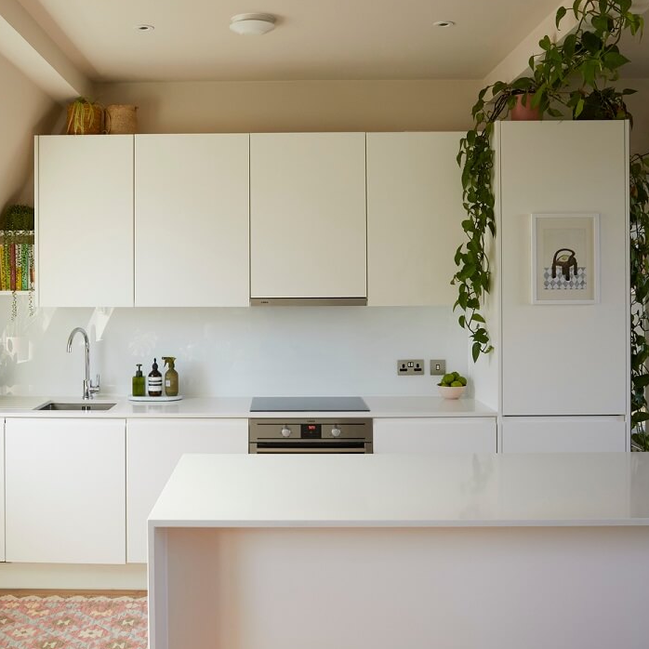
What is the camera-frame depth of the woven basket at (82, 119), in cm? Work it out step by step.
Opposite edges: (66, 117), (105, 116)
Physical size across the line of sight ≈ 20.8 cm
Size in the image = √((105 - 66)² + (117 - 116)²) = 39 px
Focal length ≈ 780 px
Distance from the camera = focal length × physical size / size in the image = 780 × 20.8 / 39 = 416.0 cm
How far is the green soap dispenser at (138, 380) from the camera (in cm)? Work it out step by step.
Opposite edges: (138, 364), (138, 397)
Physical size across the line of sight ≈ 18.2 cm
Size in the image = 397 - 364 = 33 px
Distance from the camera = focal length × physical size / size in the image = 780 × 18.2 / 33 = 430.2 cm
